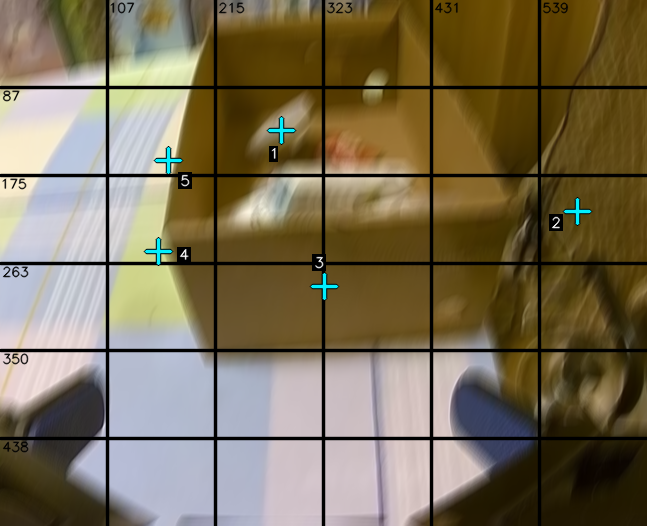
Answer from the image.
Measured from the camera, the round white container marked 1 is 502 millimeters away.
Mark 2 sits 890 millimeters from the camera.
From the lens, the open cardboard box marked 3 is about 336 millimeters away.
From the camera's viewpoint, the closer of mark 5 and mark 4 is mark 4.
